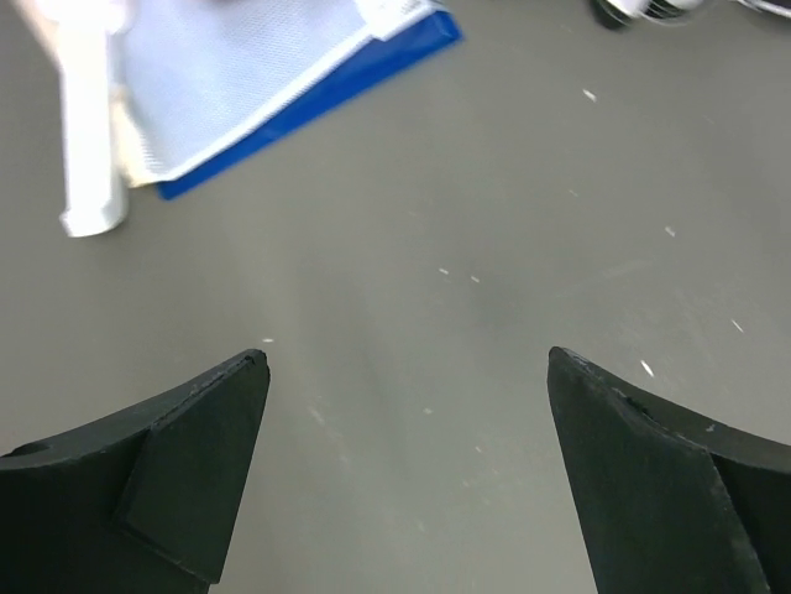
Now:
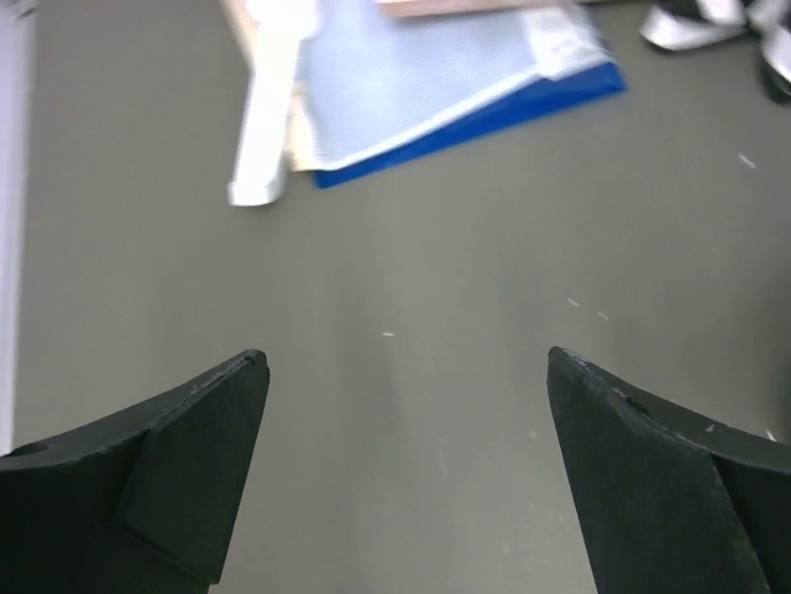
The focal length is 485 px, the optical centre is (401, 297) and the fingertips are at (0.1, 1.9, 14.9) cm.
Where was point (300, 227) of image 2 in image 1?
[153, 246]
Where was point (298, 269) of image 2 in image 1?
[159, 292]
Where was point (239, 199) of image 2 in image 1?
[76, 230]
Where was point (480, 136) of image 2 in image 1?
[321, 115]
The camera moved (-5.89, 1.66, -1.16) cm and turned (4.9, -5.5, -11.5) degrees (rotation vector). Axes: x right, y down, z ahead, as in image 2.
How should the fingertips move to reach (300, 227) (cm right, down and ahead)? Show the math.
In image 1: (153, 246)
Lens distortion: small
Without the rotation = (153, 246) rotated by (-4.9, 5.5, 11.5) degrees = (221, 247)
Disparity in x = 221 - 300 = -79 px
Pixels from centre = 221 - 401 = -180 px
Depth = (focal length * move right - pixels from centre * move ahead) / disparity = (485 * (-5.89) - (-180) * (-1.16)) / (-79) = (-2856.65 - 208.8) / (-79) = -3065.45 / (-79) = 38.8 cm
Right of the camera = (x - centre x) * depth / focal length = (300 - 401) * 38.8 / 485 = -8.1 cm
Down from the camera = (y - centre y) * depth / focal length = (227 - 297) * 38.8 / 485 = -5.6 cm
From the fingertips = (right, down, depth) - fingertips = (-8.1, -5.6, 38.8) - (0.1, 1.9, 14.9) = (-8.2, -7.5, 23.9) cm
Would the fingertips close on that exact spot? no
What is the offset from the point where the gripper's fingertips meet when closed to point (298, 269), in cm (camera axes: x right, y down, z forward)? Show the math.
In image 1: (159, 292)
Lens distortion: small
Without the rotation = (159, 292) rotated by (-4.9, 5.5, 11.5) degrees = (216, 291)
Disparity in x = 216 - 298 = -82 px
Pixels from centre = 216 - 401 = -185 px
Depth = (focal length * move right - pixels from centre * move ahead) / disparity = (485 * (-5.89) - (-185) * (-1.16)) / (-82) = (-2856.65 - 214.6) / (-82) = -3071.25 / (-82) = 37.5 cm
Right of the camera = (x - centre x) * depth / focal length = (298 - 401) * 37.5 / 485 = -8.0 cm
Down from the camera = (y - centre y) * depth / focal length = (269 - 297) * 37.5 / 485 = -2.2 cm
From the fingertips = (right, down, depth) - fingertips = (-8.0, -2.2, 37.5) - (0.1, 1.9, 14.9) = (-8.1, -4.1, 22.6) cm
Would the fingertips close on that exact spot? no
